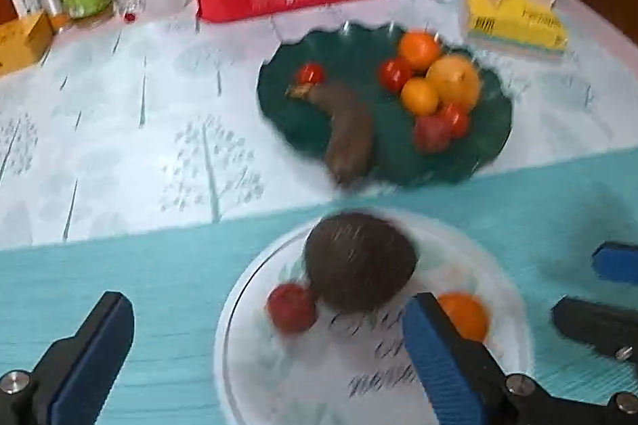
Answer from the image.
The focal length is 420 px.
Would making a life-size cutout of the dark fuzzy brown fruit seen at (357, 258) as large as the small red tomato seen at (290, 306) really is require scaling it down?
yes
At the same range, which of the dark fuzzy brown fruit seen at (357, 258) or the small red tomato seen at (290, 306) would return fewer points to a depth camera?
the small red tomato
